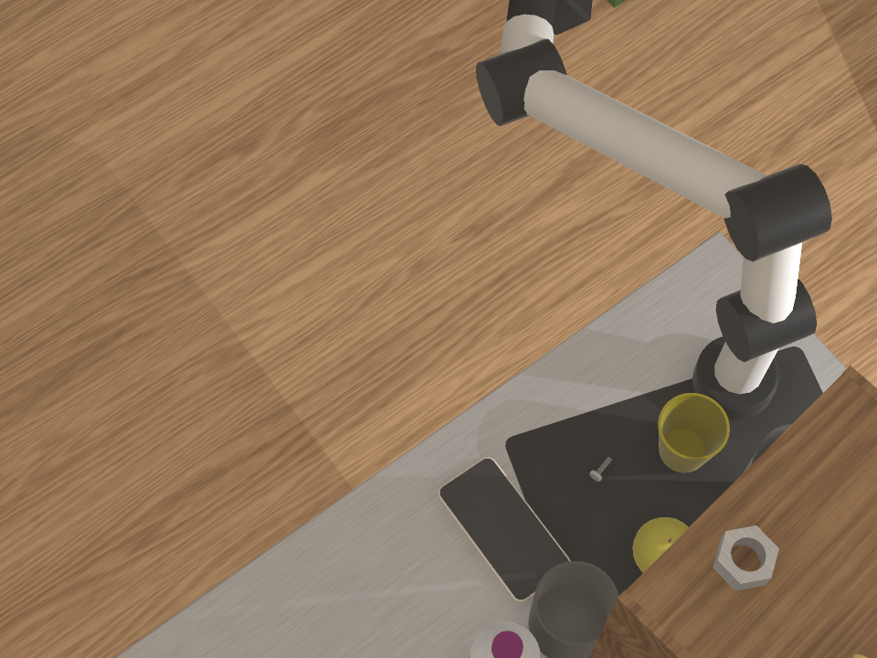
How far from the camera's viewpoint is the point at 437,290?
7.989ft

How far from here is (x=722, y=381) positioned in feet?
5.50

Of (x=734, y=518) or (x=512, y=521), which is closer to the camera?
(x=734, y=518)

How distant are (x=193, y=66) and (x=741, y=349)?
1.37 metres

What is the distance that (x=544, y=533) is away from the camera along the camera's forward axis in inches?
64.78

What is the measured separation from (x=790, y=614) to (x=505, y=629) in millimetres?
473

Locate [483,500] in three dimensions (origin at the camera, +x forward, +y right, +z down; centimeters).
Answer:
(166.0, 4.9, 18.7)

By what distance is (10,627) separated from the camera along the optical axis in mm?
2214

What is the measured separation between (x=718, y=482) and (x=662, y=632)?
25.24 inches

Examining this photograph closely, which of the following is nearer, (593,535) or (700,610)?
(700,610)

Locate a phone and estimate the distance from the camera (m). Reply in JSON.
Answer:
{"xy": [501, 527], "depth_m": 1.648}

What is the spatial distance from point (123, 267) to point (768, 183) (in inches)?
51.87

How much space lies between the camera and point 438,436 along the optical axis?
5.572 ft

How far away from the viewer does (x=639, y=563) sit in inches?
63.13

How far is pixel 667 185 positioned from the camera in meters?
1.48

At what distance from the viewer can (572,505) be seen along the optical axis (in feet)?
5.47

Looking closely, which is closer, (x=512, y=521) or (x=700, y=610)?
(x=700, y=610)

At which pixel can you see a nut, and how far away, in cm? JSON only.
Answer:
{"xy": [754, 542], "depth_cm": 107.0}

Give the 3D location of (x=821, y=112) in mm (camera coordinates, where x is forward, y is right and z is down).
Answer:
(2572, 650, -366)
